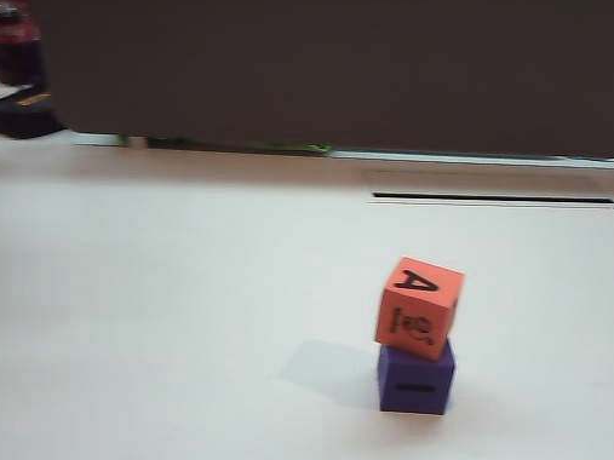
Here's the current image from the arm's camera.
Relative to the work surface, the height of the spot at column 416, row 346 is 5.8 cm.
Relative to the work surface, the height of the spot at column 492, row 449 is 0.0 cm.
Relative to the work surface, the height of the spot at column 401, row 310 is 8.5 cm.
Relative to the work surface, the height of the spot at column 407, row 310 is 8.7 cm.
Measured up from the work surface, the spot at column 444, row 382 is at 3.4 cm.
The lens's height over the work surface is 31.9 cm.
